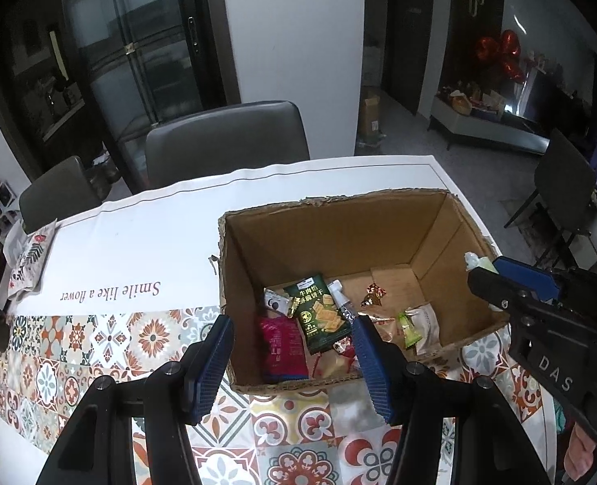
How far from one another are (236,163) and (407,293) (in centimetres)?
42.4

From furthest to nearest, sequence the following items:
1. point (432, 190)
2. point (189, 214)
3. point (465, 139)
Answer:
point (465, 139), point (189, 214), point (432, 190)

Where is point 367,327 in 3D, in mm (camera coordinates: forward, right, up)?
(100, 30, -36)

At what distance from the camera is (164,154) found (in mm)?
484

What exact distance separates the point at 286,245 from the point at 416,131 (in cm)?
236.2

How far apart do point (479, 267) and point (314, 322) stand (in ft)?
0.624

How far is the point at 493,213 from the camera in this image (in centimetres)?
139.0

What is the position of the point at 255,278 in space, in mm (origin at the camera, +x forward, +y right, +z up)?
(300, -52, -43)

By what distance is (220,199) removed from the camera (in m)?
0.450

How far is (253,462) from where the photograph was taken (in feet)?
0.649

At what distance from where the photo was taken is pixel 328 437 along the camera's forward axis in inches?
8.52

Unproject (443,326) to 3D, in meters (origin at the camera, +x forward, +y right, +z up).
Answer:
(0.258, 0.178, -0.100)

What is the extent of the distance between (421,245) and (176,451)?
1.061ft

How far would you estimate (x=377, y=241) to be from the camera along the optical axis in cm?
27.9

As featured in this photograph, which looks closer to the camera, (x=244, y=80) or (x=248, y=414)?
(x=248, y=414)

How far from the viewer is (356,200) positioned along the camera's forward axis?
22.1 centimetres

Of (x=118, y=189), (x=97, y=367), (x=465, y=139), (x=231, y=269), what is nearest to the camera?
(x=231, y=269)

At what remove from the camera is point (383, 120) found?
2.153 m

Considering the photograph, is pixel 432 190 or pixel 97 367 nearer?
pixel 432 190

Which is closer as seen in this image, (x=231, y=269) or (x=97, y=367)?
(x=231, y=269)

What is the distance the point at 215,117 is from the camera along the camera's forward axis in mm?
475

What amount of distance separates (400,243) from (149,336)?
0.362m

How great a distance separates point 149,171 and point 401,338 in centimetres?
58.9
